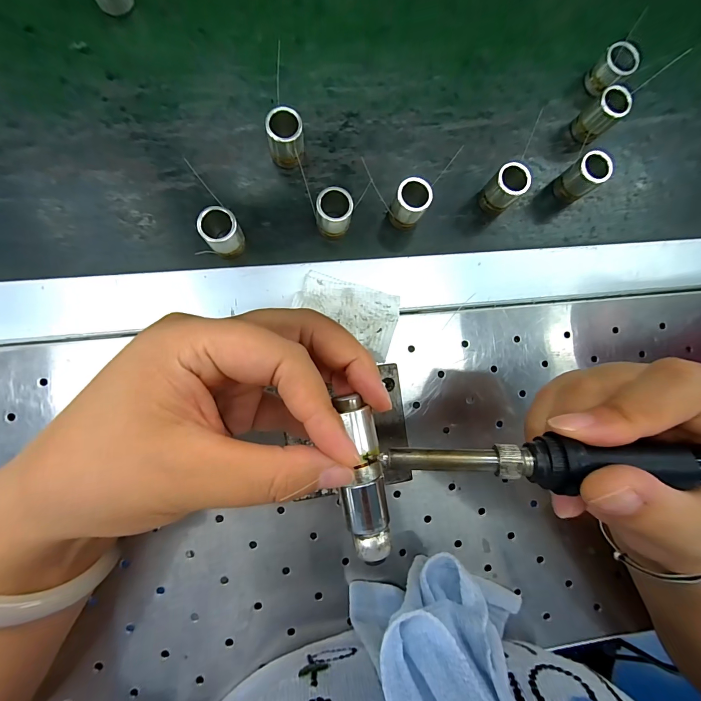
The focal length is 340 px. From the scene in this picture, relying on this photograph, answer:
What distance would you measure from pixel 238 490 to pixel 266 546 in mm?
142

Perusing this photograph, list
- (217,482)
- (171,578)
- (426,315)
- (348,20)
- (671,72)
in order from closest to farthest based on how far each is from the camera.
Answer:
(217,482), (171,578), (348,20), (671,72), (426,315)

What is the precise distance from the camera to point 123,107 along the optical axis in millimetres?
239

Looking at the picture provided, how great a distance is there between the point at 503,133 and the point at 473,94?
0.123ft

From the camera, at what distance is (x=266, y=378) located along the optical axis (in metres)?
0.125

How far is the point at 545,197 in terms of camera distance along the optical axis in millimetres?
268

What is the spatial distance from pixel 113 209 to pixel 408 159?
211mm

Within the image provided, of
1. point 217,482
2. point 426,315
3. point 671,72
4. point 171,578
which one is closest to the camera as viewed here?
point 217,482

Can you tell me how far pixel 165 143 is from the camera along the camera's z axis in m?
0.241

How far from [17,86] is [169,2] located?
120 millimetres

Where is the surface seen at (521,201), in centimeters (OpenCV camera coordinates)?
(13.1, -11.4, 26.5)

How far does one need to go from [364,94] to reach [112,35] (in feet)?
0.596

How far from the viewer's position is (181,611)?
0.223 meters

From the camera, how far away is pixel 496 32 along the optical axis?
270 mm

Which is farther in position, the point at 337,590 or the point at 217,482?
the point at 337,590

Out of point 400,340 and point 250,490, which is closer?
point 250,490

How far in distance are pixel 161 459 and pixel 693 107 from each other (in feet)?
1.501

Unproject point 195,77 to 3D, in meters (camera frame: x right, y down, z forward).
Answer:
(-0.110, -0.194, 0.245)

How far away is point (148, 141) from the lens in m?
0.240

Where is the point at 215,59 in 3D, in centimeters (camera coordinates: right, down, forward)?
(-9.7, -20.9, 24.8)

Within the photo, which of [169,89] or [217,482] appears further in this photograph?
[169,89]

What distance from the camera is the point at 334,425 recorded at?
0.409 ft

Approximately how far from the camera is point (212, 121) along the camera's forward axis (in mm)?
245
